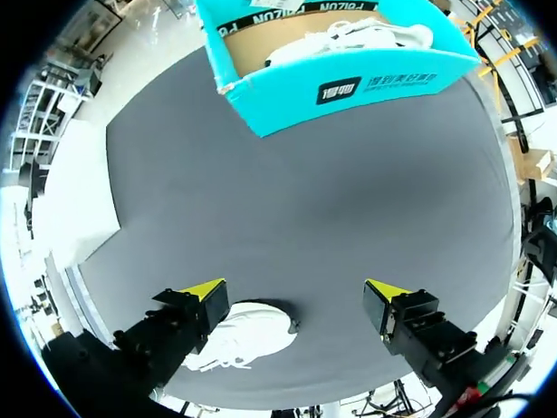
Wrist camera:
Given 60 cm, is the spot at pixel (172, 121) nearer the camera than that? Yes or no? Yes.
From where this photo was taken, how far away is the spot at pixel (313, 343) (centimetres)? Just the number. 30.5
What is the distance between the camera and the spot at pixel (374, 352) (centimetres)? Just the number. 29.3
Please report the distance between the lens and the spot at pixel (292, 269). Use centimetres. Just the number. 29.9
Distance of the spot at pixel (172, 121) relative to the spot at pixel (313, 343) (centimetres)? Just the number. 51.8
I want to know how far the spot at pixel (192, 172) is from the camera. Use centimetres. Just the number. 30.7
